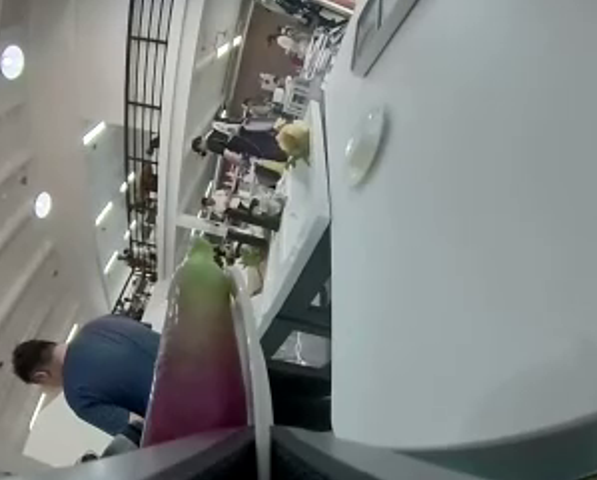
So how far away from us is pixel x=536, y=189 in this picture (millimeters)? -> About 193 mm.
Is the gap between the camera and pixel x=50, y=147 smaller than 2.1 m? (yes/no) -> No
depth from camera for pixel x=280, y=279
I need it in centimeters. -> It's about 83 cm away.
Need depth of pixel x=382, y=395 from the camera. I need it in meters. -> Pixel x=382, y=395 sits about 0.29 m away.
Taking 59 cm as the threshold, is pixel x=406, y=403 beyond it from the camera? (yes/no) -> No
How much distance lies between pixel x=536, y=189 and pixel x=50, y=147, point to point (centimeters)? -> Around 709 cm, point to point.
